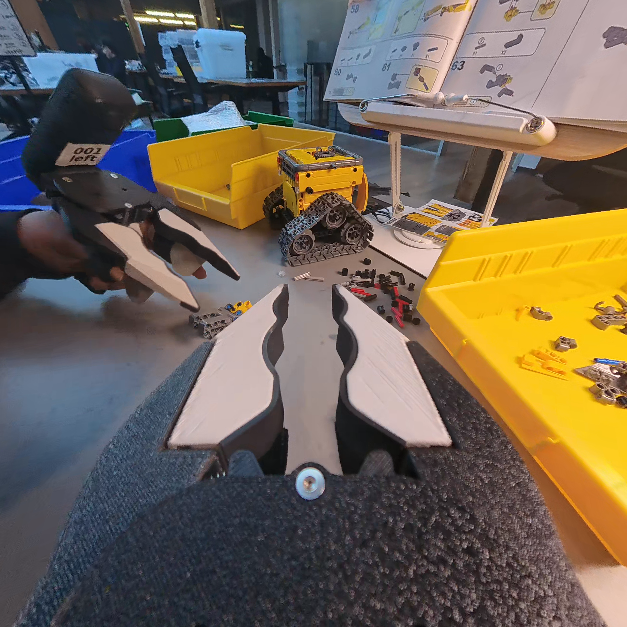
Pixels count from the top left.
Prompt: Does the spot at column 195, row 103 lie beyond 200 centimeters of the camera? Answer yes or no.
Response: yes

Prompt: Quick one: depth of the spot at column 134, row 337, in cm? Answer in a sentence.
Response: Seen from the camera, the spot at column 134, row 337 lies at a depth of 26.9 centimeters.

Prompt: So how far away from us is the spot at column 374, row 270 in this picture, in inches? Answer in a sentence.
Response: The spot at column 374, row 270 is at a depth of 13.7 inches.

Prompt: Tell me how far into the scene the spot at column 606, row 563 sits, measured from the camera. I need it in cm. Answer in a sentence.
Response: The distance from the camera to the spot at column 606, row 563 is 14.6 centimeters.

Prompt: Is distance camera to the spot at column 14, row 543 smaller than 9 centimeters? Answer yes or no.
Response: no

